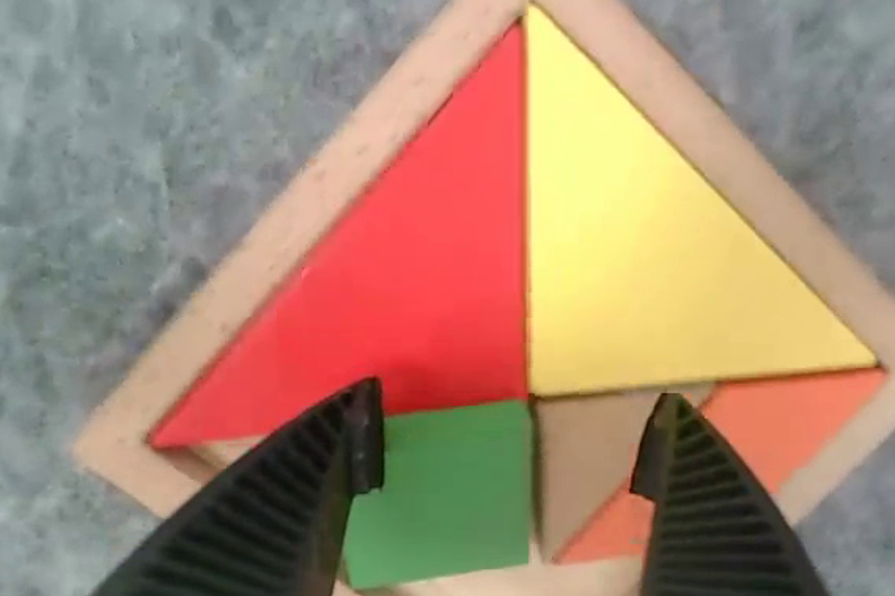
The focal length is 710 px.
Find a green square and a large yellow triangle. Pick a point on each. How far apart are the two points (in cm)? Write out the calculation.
Green square: pixel (452, 489), depth ~ 13.6 cm
Large yellow triangle: pixel (633, 260), depth ~ 13.5 cm
Gap in the image plane ~ 5.5 cm
Depth gap = 13.6 - 13.5 = 0.1 cm
Total distance = sqrt(gap in the image plane**2 + depth gap**2) = sqrt(5.5**2 + 0.1**2) = 5.5 cm
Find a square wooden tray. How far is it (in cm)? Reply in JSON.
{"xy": [381, 120], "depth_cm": 12.6}
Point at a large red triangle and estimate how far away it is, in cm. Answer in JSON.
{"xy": [412, 275], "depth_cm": 13.2}
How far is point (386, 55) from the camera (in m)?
0.130
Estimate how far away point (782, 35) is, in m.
0.137
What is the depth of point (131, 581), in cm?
8.2
